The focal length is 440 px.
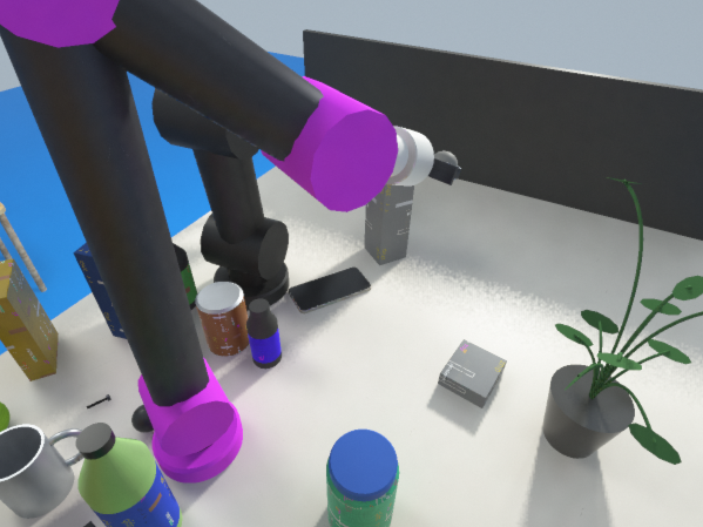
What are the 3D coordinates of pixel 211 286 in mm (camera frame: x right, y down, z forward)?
(-227, 38, 726)

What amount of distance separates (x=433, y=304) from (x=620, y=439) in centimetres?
36.3

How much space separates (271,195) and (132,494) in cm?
82.3

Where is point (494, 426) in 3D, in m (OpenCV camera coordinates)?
(0.213, 0.243, 0.661)

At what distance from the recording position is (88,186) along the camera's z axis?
340 millimetres

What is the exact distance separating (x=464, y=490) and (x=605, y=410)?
212mm

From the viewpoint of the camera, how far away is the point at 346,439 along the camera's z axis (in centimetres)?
49.6

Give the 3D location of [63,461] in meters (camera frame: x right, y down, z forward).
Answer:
(-0.369, 0.254, 0.579)

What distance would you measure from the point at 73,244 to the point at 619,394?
2624 millimetres

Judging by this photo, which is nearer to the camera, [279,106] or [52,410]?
[279,106]

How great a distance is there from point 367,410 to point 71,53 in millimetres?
570

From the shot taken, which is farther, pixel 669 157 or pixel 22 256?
pixel 22 256

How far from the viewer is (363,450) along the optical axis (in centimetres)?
48.6

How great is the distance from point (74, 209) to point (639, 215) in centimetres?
56.3

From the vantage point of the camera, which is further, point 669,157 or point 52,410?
point 669,157

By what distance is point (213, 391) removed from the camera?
0.54 metres

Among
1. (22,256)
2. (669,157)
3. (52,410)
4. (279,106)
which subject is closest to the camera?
(279,106)

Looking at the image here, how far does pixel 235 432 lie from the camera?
0.61 meters

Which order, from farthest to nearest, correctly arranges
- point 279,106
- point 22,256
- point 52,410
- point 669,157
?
point 22,256, point 669,157, point 52,410, point 279,106

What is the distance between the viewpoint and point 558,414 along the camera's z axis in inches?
23.18

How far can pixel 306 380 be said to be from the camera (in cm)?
72.0

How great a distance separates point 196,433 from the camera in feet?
1.78

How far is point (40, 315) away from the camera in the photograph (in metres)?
0.73
